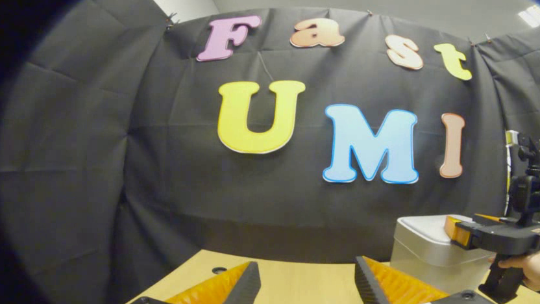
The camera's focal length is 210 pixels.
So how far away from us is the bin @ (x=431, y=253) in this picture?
23.5 cm from the camera.
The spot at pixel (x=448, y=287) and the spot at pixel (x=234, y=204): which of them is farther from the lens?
The spot at pixel (x=234, y=204) lies farther out.
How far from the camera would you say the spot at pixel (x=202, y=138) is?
Roughly 86.0 cm.
